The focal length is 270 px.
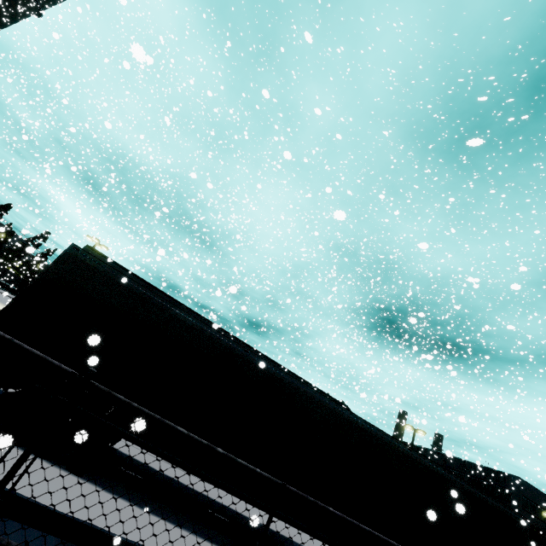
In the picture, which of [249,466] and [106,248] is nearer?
[249,466]

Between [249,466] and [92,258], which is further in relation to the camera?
[92,258]

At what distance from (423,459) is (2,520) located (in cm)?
939

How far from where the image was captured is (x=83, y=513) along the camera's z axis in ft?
14.1

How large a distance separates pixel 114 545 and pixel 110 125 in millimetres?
9984

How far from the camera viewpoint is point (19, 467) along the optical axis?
1.97 meters

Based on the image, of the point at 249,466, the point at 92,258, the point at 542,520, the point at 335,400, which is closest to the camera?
the point at 249,466

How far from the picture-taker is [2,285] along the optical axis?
200 ft

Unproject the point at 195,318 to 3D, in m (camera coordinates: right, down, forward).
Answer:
(-1.96, 1.16, 6.95)

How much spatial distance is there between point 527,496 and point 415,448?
21.2m

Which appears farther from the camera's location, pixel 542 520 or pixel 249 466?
pixel 542 520

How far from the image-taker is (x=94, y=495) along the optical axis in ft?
16.2

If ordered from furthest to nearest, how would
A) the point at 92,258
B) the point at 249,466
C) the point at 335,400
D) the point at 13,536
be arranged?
the point at 335,400
the point at 92,258
the point at 13,536
the point at 249,466

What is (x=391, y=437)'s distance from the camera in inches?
305

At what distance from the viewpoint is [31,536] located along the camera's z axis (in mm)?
4059

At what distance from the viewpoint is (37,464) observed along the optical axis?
4879mm

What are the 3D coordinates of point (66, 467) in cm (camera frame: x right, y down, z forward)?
(-400, 377, 528)

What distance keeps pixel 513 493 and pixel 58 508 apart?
69.0 meters

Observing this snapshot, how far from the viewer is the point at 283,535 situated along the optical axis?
8414 mm

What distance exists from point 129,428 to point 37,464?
1470 millimetres

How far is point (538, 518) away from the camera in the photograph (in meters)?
45.6

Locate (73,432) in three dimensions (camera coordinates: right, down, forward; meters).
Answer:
(-3.95, 3.17, 5.41)

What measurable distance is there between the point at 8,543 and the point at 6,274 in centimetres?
8121
